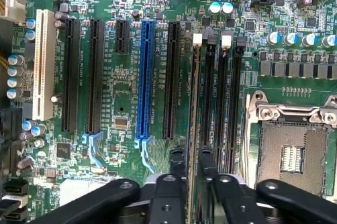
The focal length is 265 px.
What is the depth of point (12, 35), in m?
0.219
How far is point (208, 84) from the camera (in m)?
0.203
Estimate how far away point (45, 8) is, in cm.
21.5
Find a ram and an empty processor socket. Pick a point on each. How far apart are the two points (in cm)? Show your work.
Ram: pixel (192, 115), depth: about 19.4 cm
Empty processor socket: pixel (291, 155), depth: about 20.1 cm
Gap across the image: about 8.2 cm
Depth gap = 20.1 - 19.4 = 0.7 cm
Distance = sqrt(gap across the image^2 + depth gap^2) = sqrt(8.2^2 + 0.7^2) = 8.2 cm
